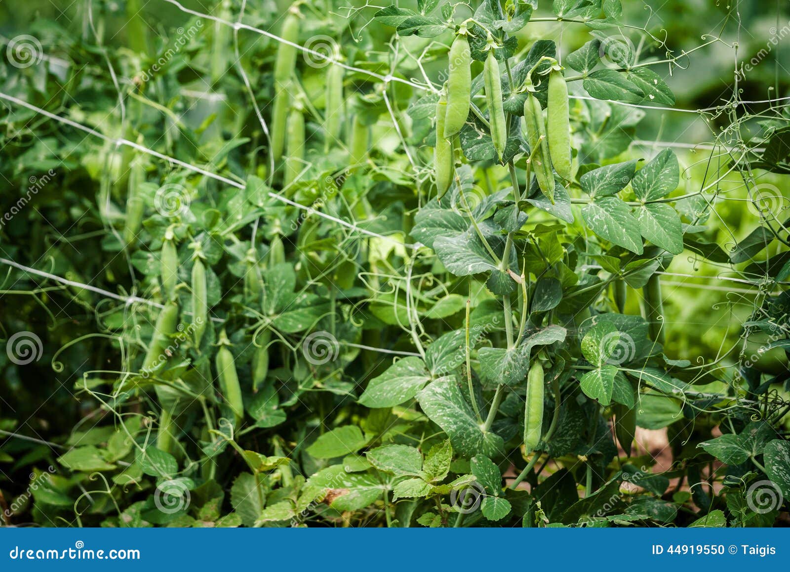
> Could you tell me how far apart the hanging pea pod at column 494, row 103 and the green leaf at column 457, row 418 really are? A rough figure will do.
~227 mm
